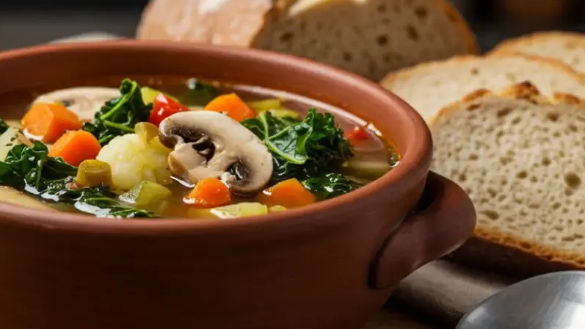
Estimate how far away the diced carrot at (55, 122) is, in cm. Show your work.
Edge pixels: (21, 122), (82, 123)
Real size ≈ 2.3 cm
Size in pixels = √((82 − 21)² + (123 − 122)²) = 61 px
Focal length ≈ 2240 px
Depth = focal length × real size / size in pixels = 2240 × 2.3 / 61 = 84.5 cm
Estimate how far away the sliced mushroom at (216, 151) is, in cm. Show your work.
Edge pixels: (159, 138), (273, 162)
Real size ≈ 4.2 cm
Size in pixels = √((273 − 159)² + (162 − 138)²) = 116 px
Depth = focal length × real size / size in pixels = 2240 × 4.2 / 116 = 81.1 cm
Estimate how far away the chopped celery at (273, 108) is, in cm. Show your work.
Edge pixels: (247, 103), (299, 117)
Real size ≈ 2.1 cm
Size in pixels = √((299 − 247)² + (117 − 103)²) = 54 px
Depth = focal length × real size / size in pixels = 2240 × 2.1 / 54 = 87.1 cm
